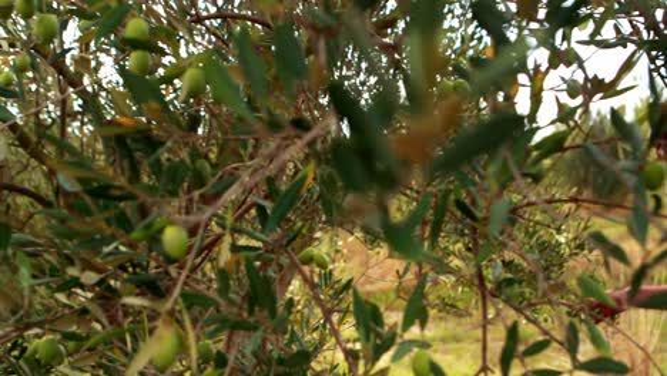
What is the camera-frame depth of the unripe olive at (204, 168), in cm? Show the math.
Edges: (196, 160), (211, 177)
Real size parallel to the image plane ≈ 2.3 cm
Size in pixels = sqrt((211 - 196)^2 + (177 - 160)^2) = 23 px
Focal length ≈ 870 px
Distance = focal length * real size / size in pixels = 870 * 2.3 / 23 = 87.0 cm
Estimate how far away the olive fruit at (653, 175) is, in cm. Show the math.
Edges: (654, 160), (654, 189)
Real size parallel to the image plane ≈ 2.5 cm
Size in pixels = 189 - 160 = 29 px
Distance = focal length * real size / size in pixels = 870 * 2.5 / 29 = 75.0 cm
